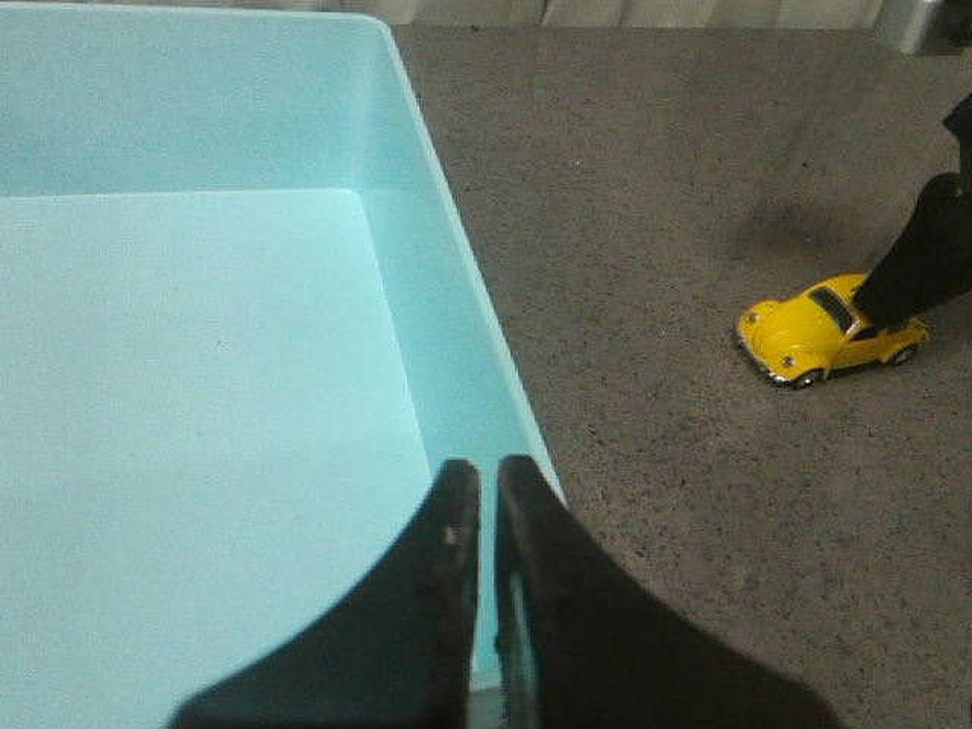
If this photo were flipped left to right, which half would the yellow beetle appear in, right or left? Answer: left
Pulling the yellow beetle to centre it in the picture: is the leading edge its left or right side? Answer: left
